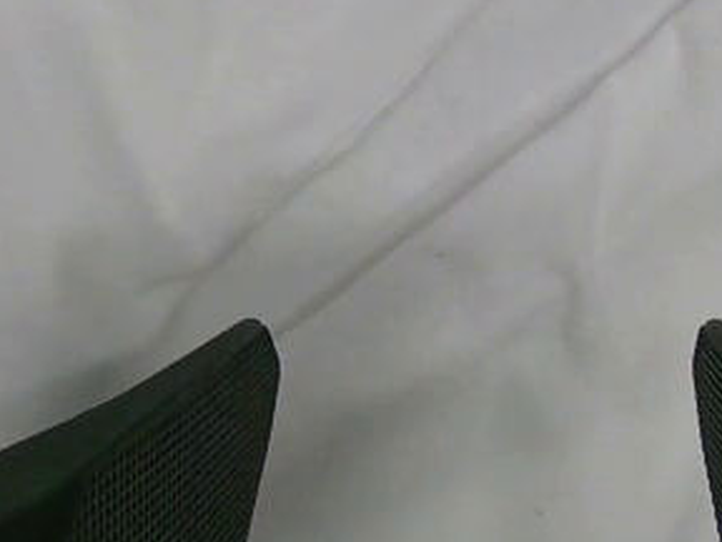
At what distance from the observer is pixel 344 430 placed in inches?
8.14

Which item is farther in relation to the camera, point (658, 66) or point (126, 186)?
point (658, 66)

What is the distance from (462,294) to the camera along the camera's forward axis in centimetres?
21.2

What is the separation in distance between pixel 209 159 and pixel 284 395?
0.162 feet

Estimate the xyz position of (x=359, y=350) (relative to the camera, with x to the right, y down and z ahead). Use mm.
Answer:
(0, 16, 208)

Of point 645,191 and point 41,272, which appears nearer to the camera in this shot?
point 41,272

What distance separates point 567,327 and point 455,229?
34 millimetres

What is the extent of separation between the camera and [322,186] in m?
0.205

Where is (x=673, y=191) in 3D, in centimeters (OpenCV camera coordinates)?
(7.3, -1.9, 22.3)

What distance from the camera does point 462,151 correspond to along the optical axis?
0.693 feet

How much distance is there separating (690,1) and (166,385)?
16.3 centimetres

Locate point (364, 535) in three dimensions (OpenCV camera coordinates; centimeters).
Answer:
(0.1, 5.4, 20.8)

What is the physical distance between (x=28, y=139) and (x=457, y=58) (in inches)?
3.40

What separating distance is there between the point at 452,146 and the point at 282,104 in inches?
1.45

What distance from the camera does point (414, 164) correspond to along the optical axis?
209 mm

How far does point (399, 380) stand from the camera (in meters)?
0.209

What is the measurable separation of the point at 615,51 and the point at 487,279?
6.1 cm

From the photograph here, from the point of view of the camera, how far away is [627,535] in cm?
22.1

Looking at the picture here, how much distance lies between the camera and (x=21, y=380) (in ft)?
0.632

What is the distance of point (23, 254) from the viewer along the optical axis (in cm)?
19.2
